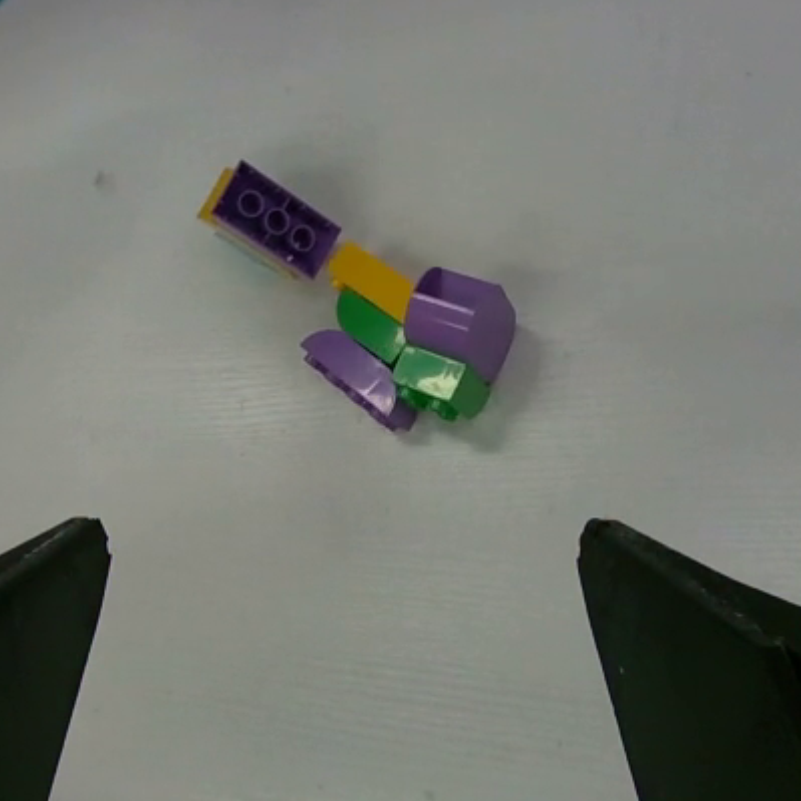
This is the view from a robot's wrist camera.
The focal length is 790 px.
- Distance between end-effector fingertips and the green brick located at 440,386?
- 8.0in
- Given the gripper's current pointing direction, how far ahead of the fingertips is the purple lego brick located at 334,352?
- 7.8in
